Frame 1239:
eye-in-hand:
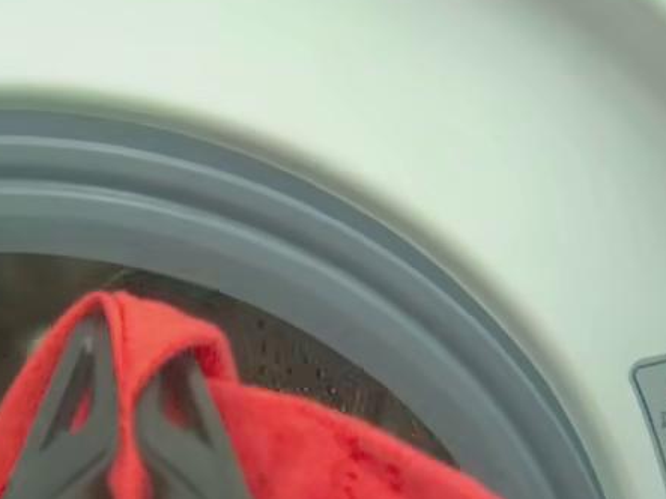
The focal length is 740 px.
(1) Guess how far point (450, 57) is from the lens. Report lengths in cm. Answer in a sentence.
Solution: The depth is 17 centimeters.
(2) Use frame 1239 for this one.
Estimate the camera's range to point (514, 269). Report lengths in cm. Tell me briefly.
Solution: Approximately 18 centimeters.
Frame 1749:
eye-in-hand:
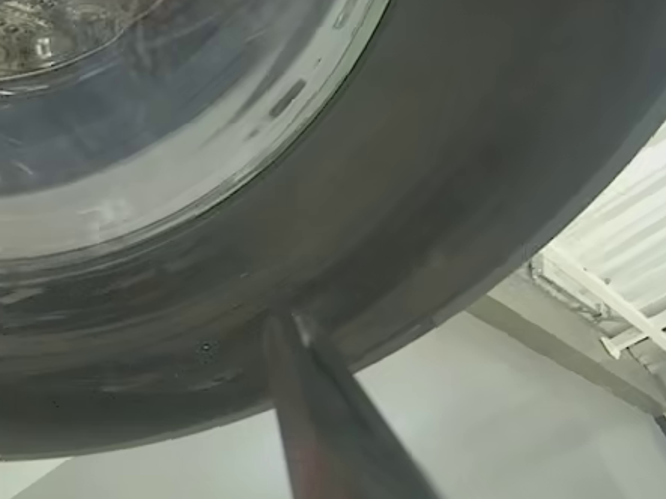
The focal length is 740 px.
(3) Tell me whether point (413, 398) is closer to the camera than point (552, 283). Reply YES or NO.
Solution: YES
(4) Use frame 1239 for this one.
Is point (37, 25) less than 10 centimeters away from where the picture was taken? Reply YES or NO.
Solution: NO
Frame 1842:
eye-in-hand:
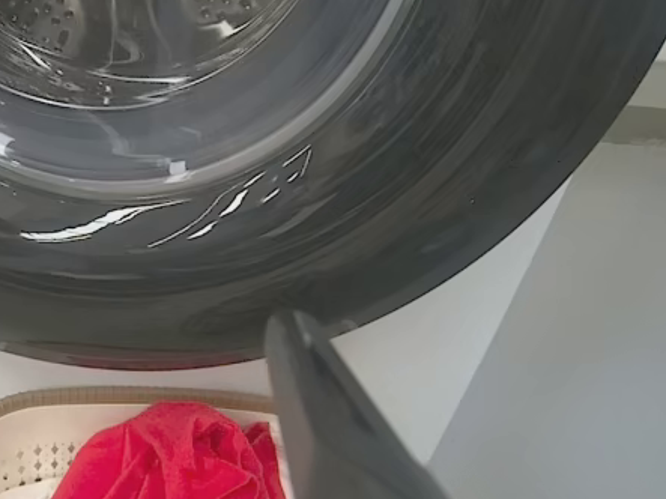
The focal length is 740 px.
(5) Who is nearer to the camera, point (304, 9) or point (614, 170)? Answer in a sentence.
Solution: It's point (304, 9).
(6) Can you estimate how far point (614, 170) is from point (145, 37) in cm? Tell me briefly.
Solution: Roughly 121 centimeters.
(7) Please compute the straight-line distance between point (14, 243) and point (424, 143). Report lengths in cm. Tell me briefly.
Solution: Approximately 24 centimeters.
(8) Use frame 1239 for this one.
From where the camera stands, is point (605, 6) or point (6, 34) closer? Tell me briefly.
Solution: Closer: point (6, 34)
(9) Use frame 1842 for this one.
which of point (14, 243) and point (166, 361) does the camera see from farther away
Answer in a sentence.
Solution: Point (166, 361) is the farther one.
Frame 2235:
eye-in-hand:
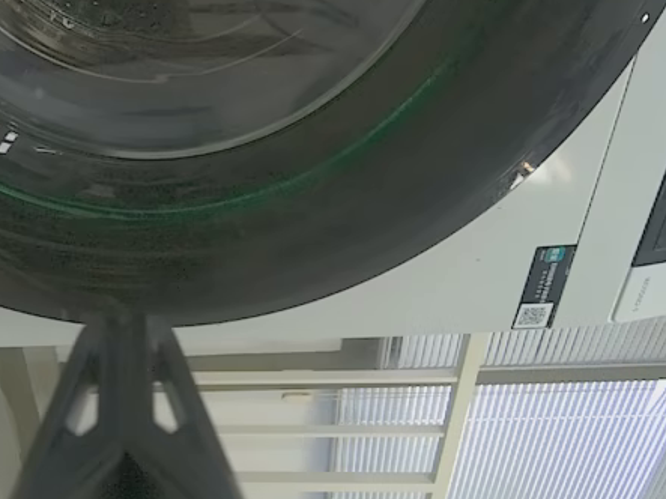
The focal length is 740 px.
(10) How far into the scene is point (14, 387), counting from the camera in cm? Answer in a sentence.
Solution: That's 164 centimeters.
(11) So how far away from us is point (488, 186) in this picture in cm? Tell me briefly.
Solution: Maybe 41 centimeters.
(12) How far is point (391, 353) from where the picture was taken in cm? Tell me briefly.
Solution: About 176 centimeters.
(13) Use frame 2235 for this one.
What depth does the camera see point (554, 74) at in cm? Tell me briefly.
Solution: 38 centimeters.
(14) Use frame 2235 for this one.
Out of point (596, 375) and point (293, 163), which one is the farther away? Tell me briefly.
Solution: Point (596, 375), I'd say.
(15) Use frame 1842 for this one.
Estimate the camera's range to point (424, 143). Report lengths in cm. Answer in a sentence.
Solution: That's 43 centimeters.
